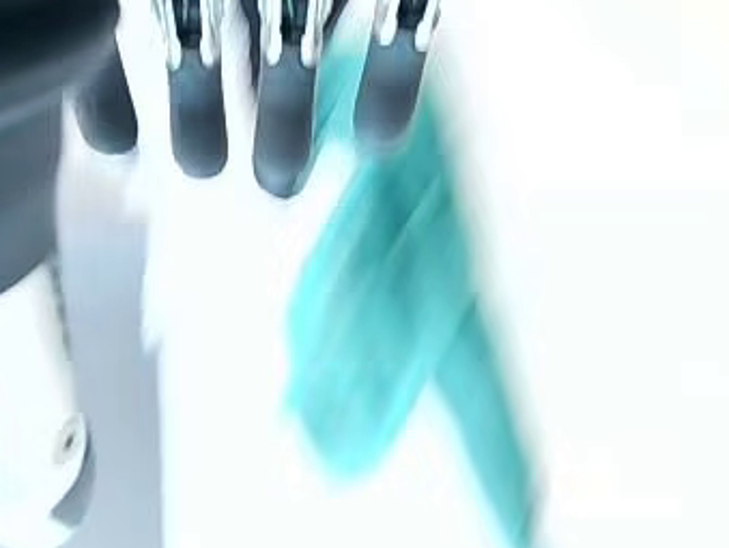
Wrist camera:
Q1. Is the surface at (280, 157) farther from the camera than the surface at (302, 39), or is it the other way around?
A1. It would be the surface at (280, 157).

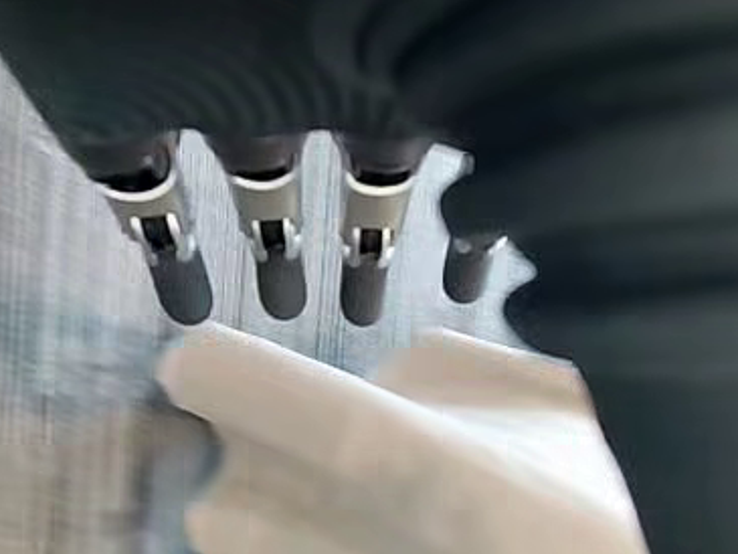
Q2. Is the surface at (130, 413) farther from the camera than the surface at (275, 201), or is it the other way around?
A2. It would be the surface at (130, 413).

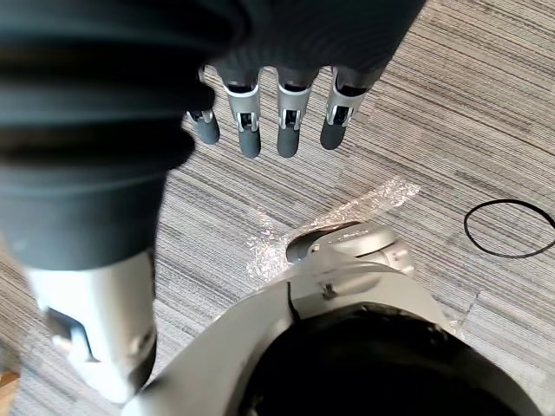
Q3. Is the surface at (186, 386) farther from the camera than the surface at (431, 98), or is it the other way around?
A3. It would be the surface at (431, 98).

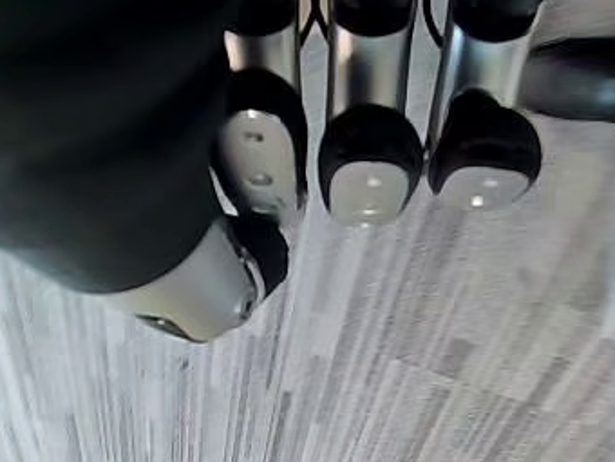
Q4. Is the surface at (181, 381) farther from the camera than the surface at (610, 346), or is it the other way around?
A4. It would be the surface at (181, 381).

